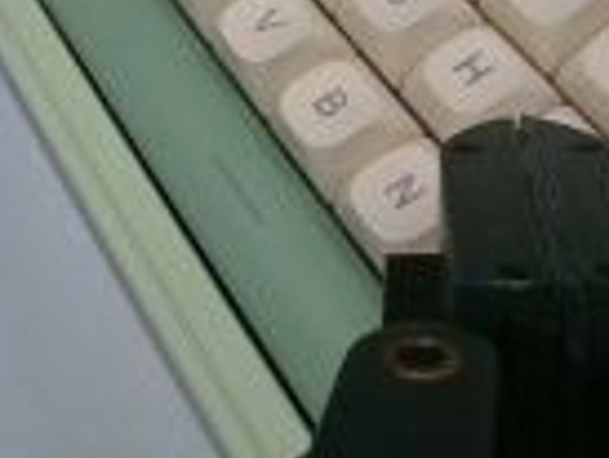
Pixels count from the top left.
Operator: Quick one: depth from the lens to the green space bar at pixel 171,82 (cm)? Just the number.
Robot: 15.3
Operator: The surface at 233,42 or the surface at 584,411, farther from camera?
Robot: surface at 233,42
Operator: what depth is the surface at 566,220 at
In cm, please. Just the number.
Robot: 8.1
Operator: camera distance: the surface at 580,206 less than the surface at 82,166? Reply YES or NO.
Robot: YES
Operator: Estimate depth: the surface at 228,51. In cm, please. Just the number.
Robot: 15.2
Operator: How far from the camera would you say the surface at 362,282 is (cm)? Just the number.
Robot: 13.2
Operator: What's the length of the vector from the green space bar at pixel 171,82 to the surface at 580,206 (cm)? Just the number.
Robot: 8.5
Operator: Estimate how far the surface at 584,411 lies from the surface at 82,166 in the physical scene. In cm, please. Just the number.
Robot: 10.4
